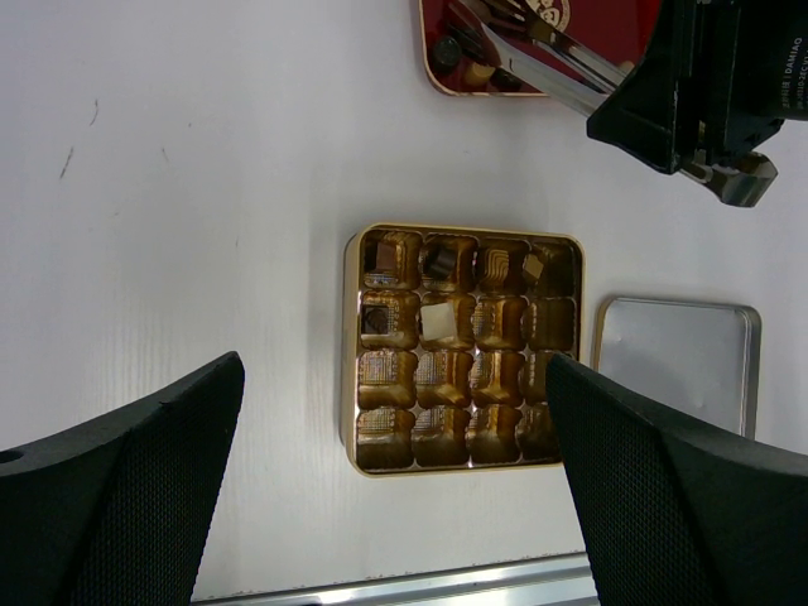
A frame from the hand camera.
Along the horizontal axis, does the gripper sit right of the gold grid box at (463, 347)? No.
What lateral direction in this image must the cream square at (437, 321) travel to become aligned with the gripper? Left.
